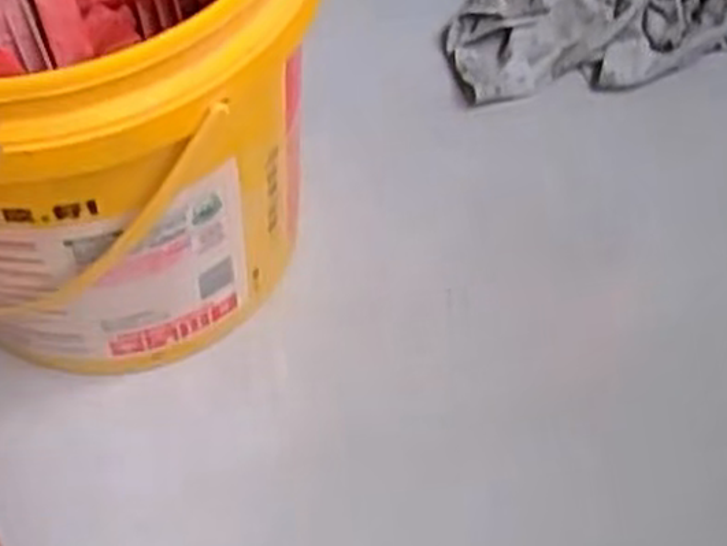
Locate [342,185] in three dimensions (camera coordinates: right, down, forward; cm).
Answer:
(-1.3, -5.5, 64.8)

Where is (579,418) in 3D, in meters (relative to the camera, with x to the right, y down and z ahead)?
(0.113, 0.075, 0.555)

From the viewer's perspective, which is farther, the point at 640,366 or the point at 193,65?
the point at 640,366

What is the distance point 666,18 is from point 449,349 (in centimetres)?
30.0

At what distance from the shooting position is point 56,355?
56.0cm

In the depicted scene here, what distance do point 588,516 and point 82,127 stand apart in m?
0.32

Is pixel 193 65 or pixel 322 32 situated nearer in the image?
pixel 193 65

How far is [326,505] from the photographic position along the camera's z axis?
1.819 feet

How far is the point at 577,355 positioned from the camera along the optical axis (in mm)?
571

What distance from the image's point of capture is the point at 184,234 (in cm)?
48.5

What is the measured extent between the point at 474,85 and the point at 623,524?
0.30 metres

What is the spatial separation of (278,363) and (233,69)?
0.715 ft

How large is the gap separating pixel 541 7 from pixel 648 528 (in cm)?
35.4

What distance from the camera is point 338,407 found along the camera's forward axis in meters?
0.57

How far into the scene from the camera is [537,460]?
1.804ft

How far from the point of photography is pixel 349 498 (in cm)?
55.5

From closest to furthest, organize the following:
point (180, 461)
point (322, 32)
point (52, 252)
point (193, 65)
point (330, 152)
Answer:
point (193, 65), point (52, 252), point (180, 461), point (330, 152), point (322, 32)

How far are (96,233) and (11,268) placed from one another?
0.06 metres

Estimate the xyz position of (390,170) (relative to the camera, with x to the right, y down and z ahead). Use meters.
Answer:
(0.017, -0.065, 0.658)

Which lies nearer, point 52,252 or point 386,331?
point 52,252

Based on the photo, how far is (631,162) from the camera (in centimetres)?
65.1

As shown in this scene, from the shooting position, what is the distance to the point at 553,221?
623mm

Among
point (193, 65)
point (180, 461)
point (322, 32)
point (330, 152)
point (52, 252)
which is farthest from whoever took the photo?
point (322, 32)
